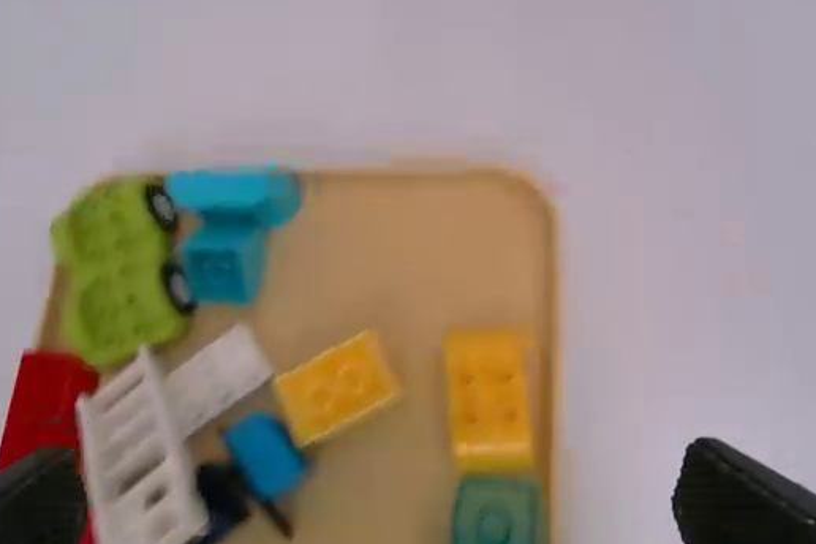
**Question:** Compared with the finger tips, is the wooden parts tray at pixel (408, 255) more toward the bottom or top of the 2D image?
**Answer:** The wooden parts tray at pixel (408, 255) is closer to the top edge than the finger tips.

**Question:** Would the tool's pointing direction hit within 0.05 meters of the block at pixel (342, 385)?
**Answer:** Nope

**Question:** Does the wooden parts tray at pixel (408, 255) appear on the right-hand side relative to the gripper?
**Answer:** Yep

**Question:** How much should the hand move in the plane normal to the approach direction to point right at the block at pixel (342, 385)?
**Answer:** Move the gripper 0.017 meters left and 0.101 meters down.

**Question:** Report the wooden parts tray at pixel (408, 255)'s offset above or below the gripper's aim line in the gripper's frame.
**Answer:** It's 0.064 meters down in the gripper's frame.

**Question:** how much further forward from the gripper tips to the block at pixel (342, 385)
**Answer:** Still 0.151 meters.

